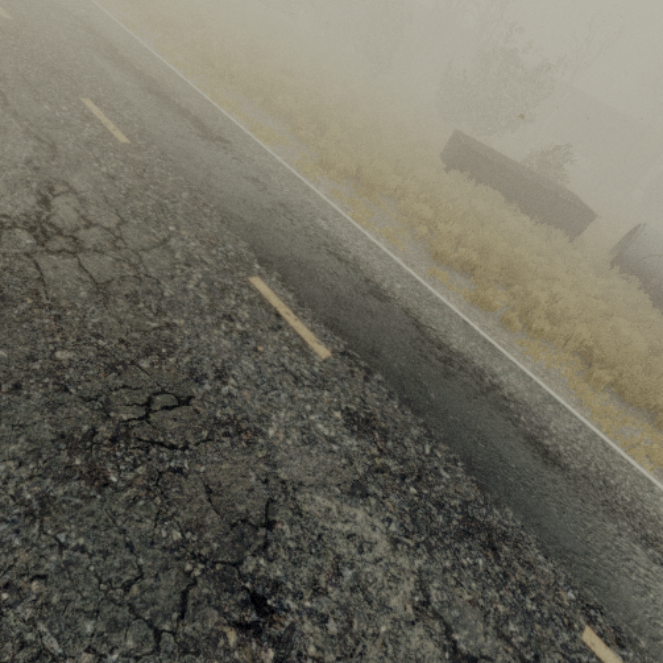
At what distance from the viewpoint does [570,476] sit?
523 cm

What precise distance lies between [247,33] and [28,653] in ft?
76.1

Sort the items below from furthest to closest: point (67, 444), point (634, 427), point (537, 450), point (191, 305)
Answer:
1. point (634, 427)
2. point (537, 450)
3. point (191, 305)
4. point (67, 444)

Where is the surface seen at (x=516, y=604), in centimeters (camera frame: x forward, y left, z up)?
(351, -157, -233)

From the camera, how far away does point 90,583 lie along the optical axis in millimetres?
2476

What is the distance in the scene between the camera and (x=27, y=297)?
3841 mm

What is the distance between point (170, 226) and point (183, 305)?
1582mm

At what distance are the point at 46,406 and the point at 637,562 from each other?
19.8ft

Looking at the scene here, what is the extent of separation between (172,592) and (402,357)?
3.81 metres

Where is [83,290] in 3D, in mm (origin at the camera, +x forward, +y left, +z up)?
(4164, 2468, 397)

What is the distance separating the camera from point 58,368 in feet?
11.3

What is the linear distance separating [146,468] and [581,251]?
1701cm

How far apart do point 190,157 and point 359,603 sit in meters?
7.20

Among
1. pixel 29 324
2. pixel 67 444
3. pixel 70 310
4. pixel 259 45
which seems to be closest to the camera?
pixel 67 444

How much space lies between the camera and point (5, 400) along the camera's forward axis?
3087mm

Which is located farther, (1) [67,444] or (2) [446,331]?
(2) [446,331]

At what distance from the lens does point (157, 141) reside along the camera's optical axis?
7.35 meters

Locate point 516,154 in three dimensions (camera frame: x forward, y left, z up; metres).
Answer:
(27.79, -11.73, 11.19)

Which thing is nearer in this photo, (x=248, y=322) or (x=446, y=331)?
(x=248, y=322)

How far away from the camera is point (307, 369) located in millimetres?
4620

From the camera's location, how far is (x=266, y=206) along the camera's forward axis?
24.0ft

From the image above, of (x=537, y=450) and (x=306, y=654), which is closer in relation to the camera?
(x=306, y=654)

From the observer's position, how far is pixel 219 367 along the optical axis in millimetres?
4124
